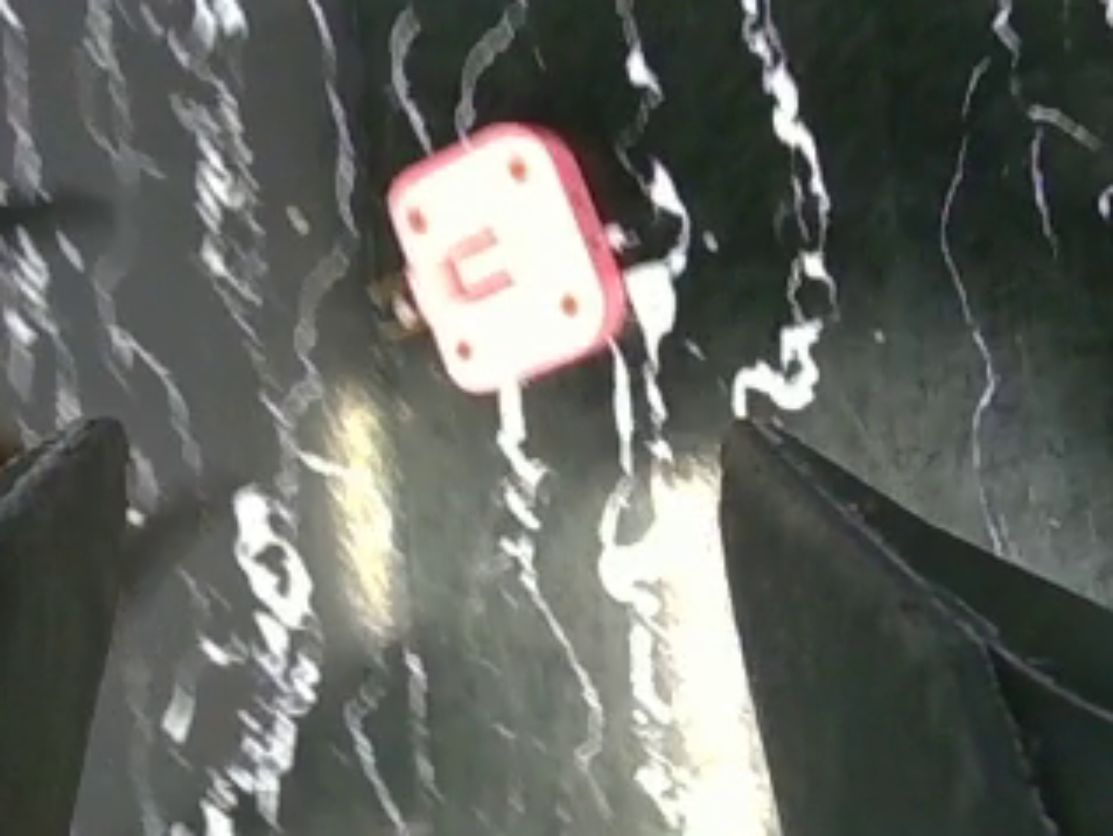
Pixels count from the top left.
What width must the gripper clear to close on the plug? (Unit: millimetres) Roughly is fine. Leave out the unit. -> 60
Give the depth of the plug relative to the camera. (Unit: millimetres) Roughly is fine. Leave out the unit. -> 383
